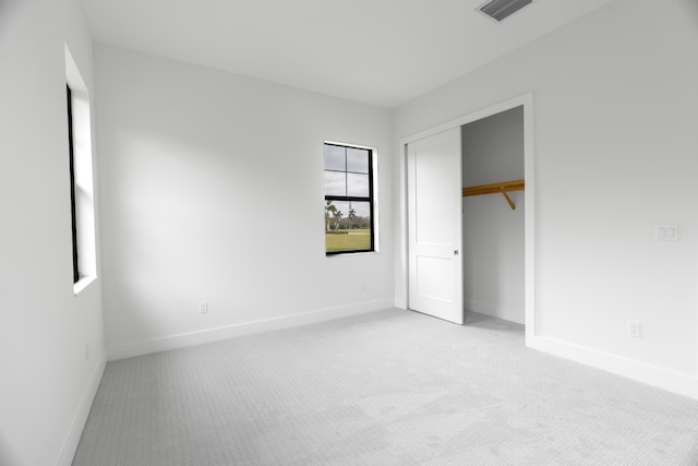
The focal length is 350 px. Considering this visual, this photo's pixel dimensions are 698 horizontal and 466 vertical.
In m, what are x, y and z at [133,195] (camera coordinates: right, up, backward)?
(-1.91, 0.33, -3.07)

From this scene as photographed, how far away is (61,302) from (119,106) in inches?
79.6

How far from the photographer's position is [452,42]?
9.89ft

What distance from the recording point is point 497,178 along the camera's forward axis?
4102mm

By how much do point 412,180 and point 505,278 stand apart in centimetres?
162

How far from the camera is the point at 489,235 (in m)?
4.24

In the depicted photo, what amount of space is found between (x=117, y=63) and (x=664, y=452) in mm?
4540

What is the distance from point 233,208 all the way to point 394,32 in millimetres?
2195

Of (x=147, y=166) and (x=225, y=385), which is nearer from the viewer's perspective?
(x=225, y=385)

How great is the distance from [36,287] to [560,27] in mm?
3789

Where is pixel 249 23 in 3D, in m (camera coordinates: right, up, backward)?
(-0.78, 1.63, -2.70)

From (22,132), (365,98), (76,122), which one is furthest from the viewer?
(365,98)

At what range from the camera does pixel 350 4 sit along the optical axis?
2.50m

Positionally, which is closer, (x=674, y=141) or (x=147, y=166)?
(x=674, y=141)

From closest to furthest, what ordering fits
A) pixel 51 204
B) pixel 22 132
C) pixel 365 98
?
pixel 22 132 < pixel 51 204 < pixel 365 98

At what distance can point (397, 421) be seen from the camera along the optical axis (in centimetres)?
197

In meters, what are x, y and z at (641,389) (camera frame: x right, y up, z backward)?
(1.96, -1.04, -2.32)

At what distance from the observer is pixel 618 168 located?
253 centimetres

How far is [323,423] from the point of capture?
1970mm

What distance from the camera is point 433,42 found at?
118 inches

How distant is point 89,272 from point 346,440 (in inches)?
89.7

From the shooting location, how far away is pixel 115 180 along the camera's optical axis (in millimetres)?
2994

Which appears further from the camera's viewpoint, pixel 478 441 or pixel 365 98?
pixel 365 98
